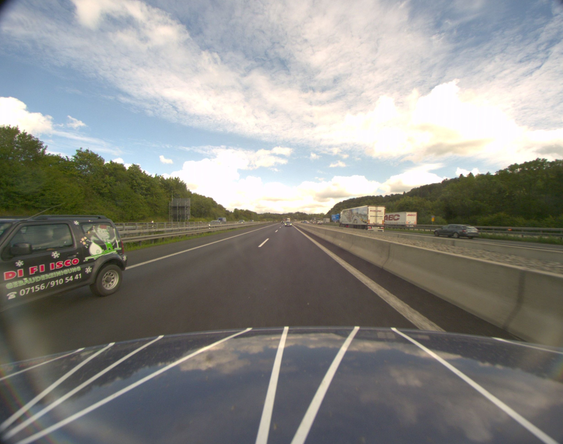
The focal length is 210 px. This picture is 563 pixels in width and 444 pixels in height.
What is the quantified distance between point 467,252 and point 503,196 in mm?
87887

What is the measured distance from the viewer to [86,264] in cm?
416

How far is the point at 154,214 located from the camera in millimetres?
52222

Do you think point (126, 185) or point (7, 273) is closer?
point (7, 273)

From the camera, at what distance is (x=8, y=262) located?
10.7 feet

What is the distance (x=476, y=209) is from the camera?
2384 inches

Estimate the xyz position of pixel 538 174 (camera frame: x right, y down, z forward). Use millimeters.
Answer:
(76075, -14140, 59549)

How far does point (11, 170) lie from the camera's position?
968 inches

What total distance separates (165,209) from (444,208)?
83.0m

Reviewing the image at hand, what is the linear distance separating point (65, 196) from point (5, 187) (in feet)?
20.5

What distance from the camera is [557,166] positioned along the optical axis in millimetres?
52951

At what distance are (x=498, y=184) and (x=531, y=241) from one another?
56.8 m

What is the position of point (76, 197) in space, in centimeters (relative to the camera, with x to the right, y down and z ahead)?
(-2975, -352, 3117)

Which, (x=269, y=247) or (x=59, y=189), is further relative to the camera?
(x=59, y=189)

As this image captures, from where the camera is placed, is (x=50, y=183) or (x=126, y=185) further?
(x=126, y=185)

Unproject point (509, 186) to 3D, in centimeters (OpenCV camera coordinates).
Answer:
(6575, -1015, 5830)

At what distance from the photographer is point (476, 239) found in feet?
63.1

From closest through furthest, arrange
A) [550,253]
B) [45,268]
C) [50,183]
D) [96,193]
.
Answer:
[45,268]
[550,253]
[50,183]
[96,193]

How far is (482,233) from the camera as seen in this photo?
61.2ft

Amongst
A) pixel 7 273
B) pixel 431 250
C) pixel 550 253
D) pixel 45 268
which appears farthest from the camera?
pixel 550 253

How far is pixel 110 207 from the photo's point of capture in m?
38.2

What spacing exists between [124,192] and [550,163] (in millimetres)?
102053

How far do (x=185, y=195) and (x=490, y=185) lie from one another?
91052mm
